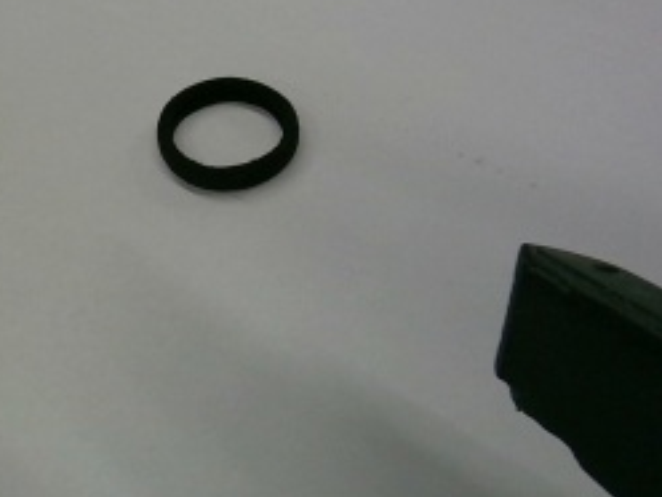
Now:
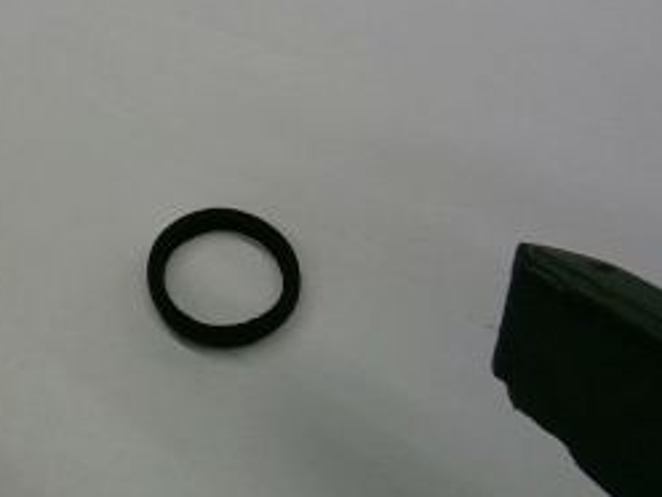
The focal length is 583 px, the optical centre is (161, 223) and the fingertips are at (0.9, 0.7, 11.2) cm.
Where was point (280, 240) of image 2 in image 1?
[280, 100]
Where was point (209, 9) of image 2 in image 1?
out of view
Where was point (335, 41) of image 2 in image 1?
out of view
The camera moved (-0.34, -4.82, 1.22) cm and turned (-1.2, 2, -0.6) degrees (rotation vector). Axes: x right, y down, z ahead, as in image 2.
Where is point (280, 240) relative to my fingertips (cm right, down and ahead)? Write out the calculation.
Same point in image 1: (280, 100)
Lens distortion: small
Corrected for the turn = (280, 100) rotated by (1.2, -2, 0.6) degrees = (261, 89)
Shift in y = 89 - 240 = -151 px
Pixels from centre = 89 - 223 = -134 px
Depth = (focal length * move down - pixels from centre * move ahead) / shift = (583 * (-4.82) - (-134) * 1.22) / (-151) = (-2810.06 - (-163.48)) / (-151) = -2646.58 / (-151) = 17.5 cm
Right of the camera = (x - centre x) * depth / focal length = (280 - 161) * 17.5 / 583 = 3.6 cm
Down from the camera = (y - centre y) * depth / focal length = (240 - 223) * 17.5 / 583 = 0.5 cm
From the fingertips = (right, down, depth) - fingertips = (3.6, 0.5, 17.5) - (0.9, 0.7, 11.2) = (2.7, -0.2, 6.3) cm
Between the fingers? no
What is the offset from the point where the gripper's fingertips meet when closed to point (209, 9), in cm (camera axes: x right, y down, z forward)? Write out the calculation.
Same point in image 1: out of view, so can't triangulate
Estimated depth ≈ 25.8 cm
Right of the camera = (x - centre x) * depth / focal length = (209 - 161) * 25.8 / 583 = 2.1 cm
Down from the camera = (y - centre y) * depth / focal length = (9 - 223) * 25.8 / 583 = -9.5 cm
From the fingertips = (right, down, depth) - fingertips = (2.1, -9.5, 25.8) - (0.9, 0.7, 11.2) = (1.2, -10.2, 14.6) cm
Between the fingers? no
